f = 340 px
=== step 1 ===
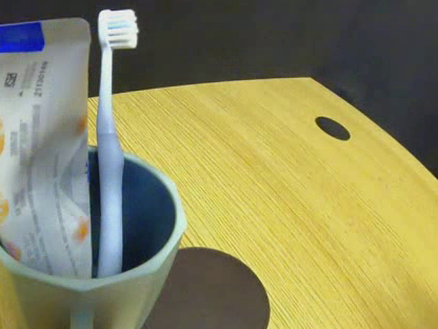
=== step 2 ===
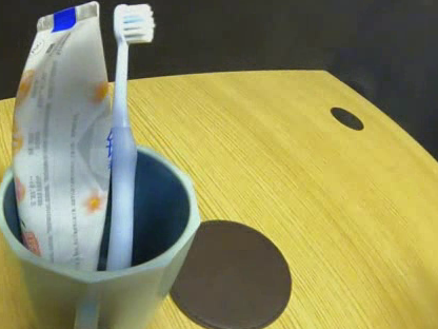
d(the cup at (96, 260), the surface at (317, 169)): 39.1 centimeters.
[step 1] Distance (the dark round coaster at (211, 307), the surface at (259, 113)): 36.4 centimeters.
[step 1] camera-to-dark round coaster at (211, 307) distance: 25.7 centimeters.
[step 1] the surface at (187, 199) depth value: 34.3 centimeters.
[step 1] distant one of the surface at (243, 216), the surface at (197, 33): The surface at (197, 33).
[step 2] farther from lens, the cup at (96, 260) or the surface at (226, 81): The surface at (226, 81).
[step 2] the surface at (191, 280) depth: 27.0 centimeters.
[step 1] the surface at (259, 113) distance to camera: 53.8 centimeters.
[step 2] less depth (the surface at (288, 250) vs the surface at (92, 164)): The surface at (92, 164).
